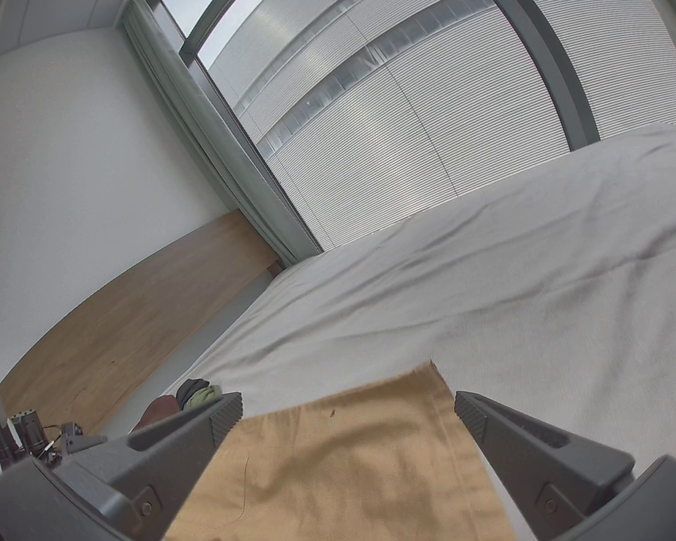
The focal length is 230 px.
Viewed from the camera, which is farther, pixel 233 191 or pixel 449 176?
pixel 233 191

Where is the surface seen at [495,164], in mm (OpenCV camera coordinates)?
(649, -447, 786)

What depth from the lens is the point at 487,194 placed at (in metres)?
0.63

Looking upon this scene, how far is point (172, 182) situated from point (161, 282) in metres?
0.60

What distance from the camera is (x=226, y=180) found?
3.841ft

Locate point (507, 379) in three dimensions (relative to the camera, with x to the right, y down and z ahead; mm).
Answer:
(164, 105, 176)

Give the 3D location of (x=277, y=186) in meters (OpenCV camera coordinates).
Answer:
(-0.345, -0.473, 1.245)

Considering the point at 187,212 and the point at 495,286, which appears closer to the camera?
the point at 495,286

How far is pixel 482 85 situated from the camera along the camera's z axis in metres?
0.66

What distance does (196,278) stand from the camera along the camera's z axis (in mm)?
996

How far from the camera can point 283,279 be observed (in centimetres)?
116.0

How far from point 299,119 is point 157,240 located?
2.990 feet

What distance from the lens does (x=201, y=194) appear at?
1.21 meters

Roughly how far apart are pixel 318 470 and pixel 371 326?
245 millimetres

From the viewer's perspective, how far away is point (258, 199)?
118.6 centimetres

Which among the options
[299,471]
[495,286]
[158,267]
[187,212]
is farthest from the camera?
[187,212]

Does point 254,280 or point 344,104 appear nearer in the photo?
point 344,104

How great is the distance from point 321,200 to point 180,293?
83.0cm

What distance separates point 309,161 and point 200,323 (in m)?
0.95

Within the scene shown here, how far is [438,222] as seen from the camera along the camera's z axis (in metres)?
0.67

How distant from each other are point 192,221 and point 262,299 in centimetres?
60.6

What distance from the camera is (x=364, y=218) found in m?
1.15

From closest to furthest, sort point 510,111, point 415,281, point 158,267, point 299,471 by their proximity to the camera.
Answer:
point 299,471 → point 415,281 → point 510,111 → point 158,267
